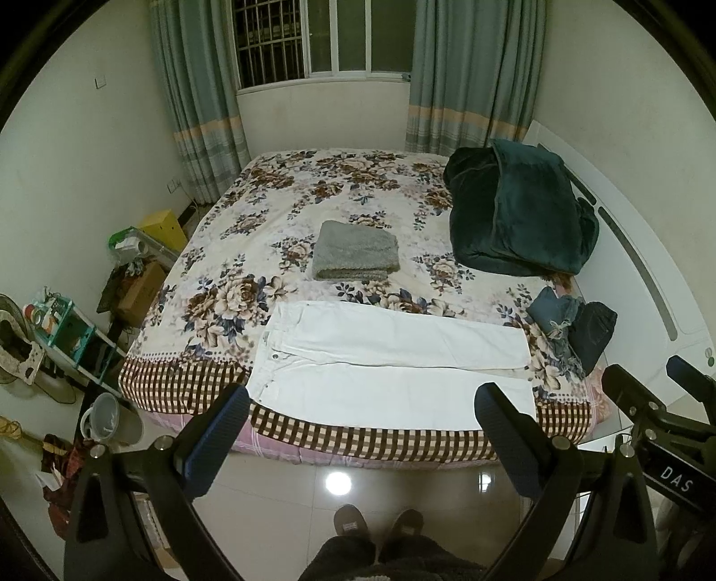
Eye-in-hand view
distance camera to point (522, 181): 36.3 in
the bed @ (188, 389) vs point (185, 118) nearer: The bed @ (188, 389)
distance from camera to point (391, 406): 27.9 in
depth of point (487, 266): 39.9 in
point (500, 88) distance from lens: 48.6 in
